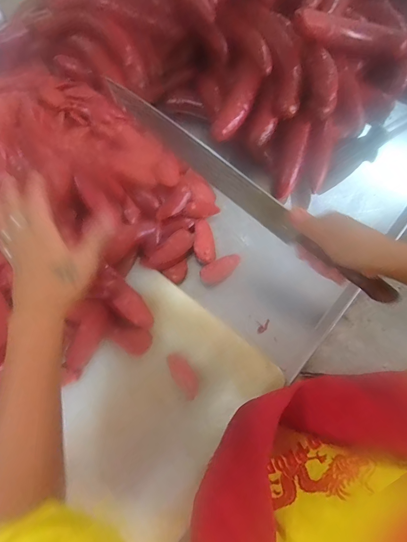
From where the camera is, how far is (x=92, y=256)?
1.119 ft

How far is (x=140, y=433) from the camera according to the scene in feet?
1.365

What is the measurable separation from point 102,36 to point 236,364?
0.561 meters

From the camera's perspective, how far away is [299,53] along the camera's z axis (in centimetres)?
49.0

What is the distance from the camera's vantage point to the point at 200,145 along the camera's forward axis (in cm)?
36.7

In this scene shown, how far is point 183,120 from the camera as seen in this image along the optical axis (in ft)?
1.933

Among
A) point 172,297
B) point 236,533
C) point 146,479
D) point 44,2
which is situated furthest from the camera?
point 44,2

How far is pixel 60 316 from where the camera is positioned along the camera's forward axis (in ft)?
1.087

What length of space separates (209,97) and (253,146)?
0.114 meters

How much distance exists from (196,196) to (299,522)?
1.439 feet

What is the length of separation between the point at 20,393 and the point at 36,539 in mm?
115

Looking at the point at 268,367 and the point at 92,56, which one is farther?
the point at 92,56

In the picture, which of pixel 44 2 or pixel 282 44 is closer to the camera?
pixel 282 44

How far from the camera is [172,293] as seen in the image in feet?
1.564

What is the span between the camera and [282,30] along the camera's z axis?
0.504m

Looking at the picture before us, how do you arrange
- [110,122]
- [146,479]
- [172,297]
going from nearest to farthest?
[146,479]
[172,297]
[110,122]

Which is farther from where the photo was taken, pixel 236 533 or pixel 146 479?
pixel 146 479

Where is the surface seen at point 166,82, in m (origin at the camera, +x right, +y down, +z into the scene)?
(-0.066, -0.333, 0.576)

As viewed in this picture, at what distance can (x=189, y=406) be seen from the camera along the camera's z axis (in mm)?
432

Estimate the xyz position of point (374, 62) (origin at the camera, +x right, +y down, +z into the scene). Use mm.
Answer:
(287, -350, 549)

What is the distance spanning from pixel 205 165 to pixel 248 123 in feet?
0.614

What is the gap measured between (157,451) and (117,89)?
0.438 meters

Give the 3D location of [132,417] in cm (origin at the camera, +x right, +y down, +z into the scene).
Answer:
(-9.1, 18.7, 42.1)
